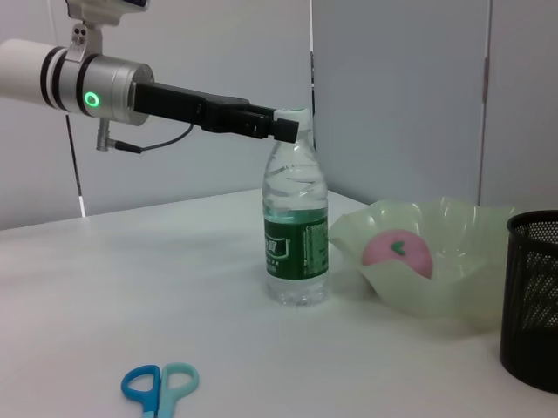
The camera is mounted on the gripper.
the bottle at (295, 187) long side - 6.9 in
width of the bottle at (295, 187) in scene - 2.3 in
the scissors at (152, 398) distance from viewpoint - 13.9 in
